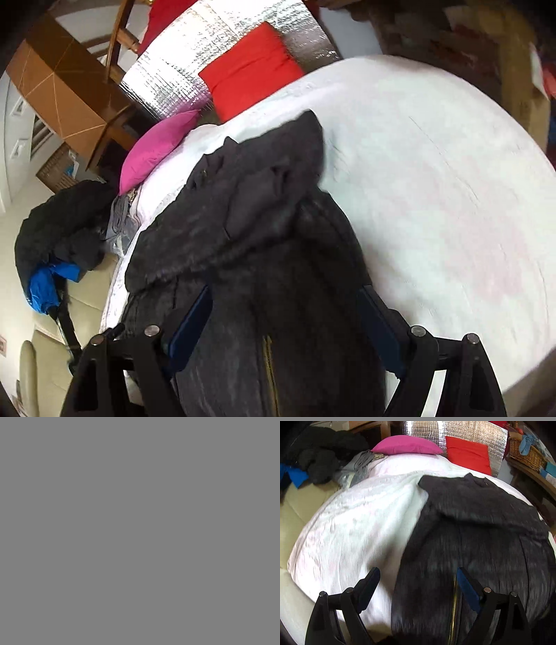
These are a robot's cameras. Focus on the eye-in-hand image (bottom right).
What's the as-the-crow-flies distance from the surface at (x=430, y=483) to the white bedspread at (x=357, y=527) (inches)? around 9 in
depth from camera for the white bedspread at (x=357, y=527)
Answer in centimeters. around 23 cm
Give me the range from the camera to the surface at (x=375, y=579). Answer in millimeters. around 95 mm
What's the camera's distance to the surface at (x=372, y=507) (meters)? around 0.26 m
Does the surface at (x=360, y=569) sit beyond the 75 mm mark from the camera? yes
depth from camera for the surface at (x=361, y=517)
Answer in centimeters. around 25 cm
